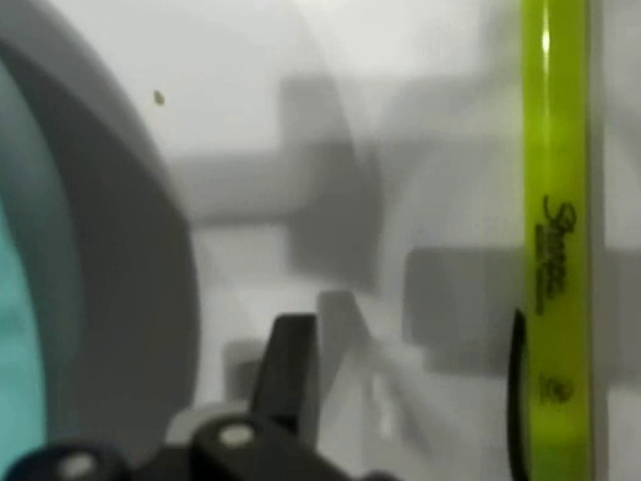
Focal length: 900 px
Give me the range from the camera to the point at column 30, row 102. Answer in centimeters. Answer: approx. 19.5 cm
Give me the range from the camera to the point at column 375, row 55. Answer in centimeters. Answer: approx. 18.6 cm
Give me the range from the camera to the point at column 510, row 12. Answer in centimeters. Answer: approx. 18.1 cm
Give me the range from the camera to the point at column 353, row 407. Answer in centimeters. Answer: approx. 20.8 cm
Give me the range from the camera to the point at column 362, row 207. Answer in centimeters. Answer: approx. 19.4 cm
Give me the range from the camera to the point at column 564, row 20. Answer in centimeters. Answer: approx. 16.9 cm
